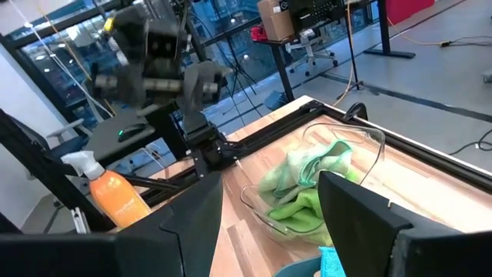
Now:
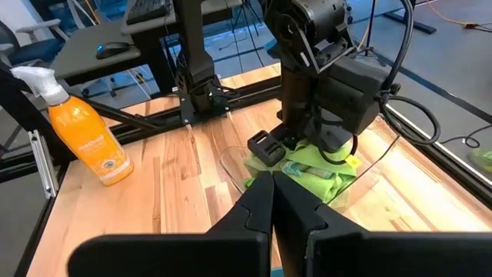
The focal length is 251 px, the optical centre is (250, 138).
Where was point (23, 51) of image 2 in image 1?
[53, 152]
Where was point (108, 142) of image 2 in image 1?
[138, 204]
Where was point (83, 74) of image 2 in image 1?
[107, 158]
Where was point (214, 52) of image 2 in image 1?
[218, 117]
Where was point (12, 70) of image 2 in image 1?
[62, 158]
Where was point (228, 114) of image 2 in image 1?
[237, 162]
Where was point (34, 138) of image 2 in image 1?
[76, 215]
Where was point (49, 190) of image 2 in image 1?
hidden
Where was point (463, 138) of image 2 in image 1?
[475, 144]
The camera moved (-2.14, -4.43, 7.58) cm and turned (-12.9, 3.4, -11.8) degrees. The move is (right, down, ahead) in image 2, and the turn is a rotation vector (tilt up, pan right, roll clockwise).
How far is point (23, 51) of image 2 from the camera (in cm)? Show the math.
Same point in image 1: (53, 152)
Lens distortion: small
With the camera's turn undone = (53, 152) rotated by (12.9, -3.4, 11.8) degrees = (28, 49)
Parallax in x = 28 - 23 = 5 px, too small to triangulate
Depth by eye: about 254.7 cm
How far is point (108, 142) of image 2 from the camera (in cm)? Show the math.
Same point in image 1: (138, 204)
Lens distortion: small
With the camera's turn undone = (138, 204) rotated by (12.9, -3.4, 11.8) degrees = (117, 122)
Parallax in y = 122 - 142 = -20 px
Pixels from centre = 122 - 138 = -16 px
Depth = (focal length * move down - pixels from centre * move ahead) / parallax = (251 * (-4.43) - (-16) * 7.58) / (-20) = (-1111.93 - (-121.28)) / (-20) = -990.65 / (-20) = 49.5 cm
